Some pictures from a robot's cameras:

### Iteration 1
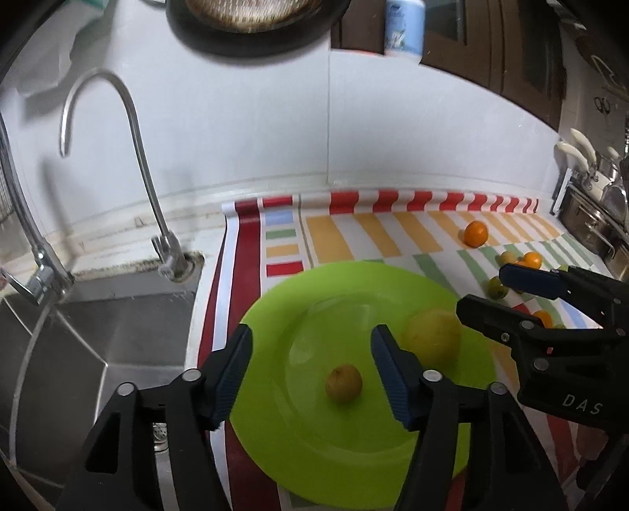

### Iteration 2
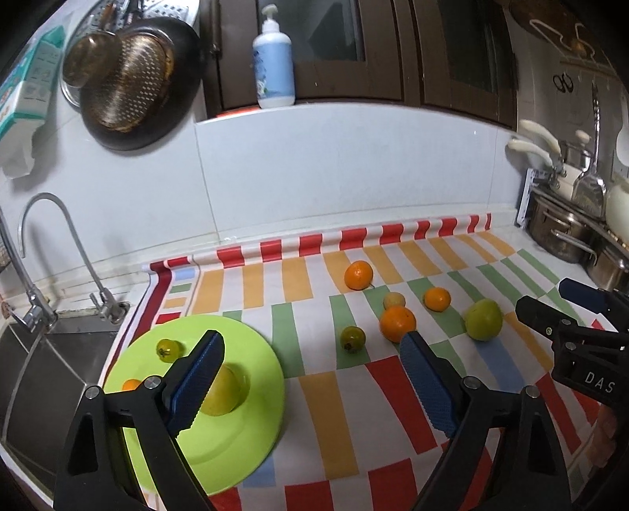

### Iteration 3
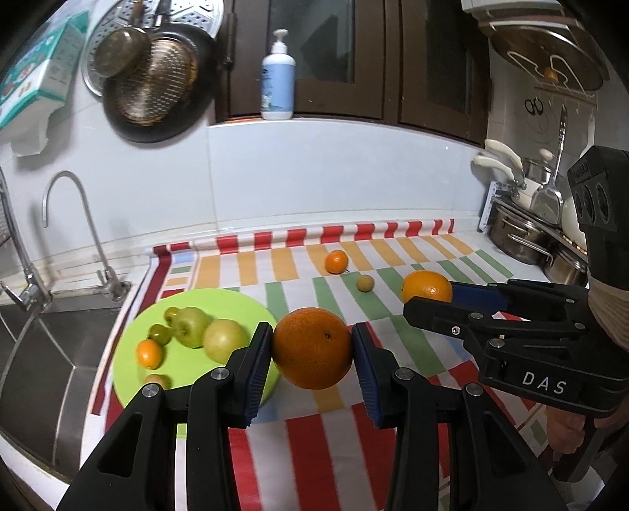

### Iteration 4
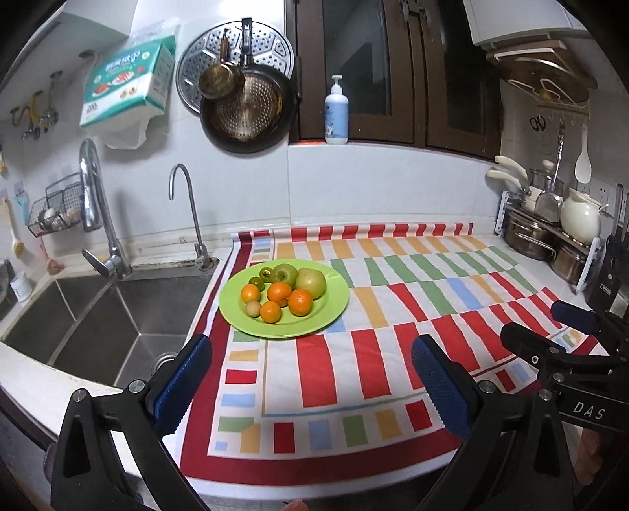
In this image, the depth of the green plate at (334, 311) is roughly 36.1 centimeters.
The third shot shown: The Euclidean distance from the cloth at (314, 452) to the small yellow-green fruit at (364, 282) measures 25.3 centimeters.
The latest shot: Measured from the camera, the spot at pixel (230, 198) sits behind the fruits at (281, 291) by 20.3 centimeters.
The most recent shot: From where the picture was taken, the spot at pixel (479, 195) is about 63.3 centimeters away.
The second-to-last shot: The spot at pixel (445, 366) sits 24.8 centimeters from the camera.
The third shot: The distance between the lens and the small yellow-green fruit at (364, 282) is 36.5 centimeters.
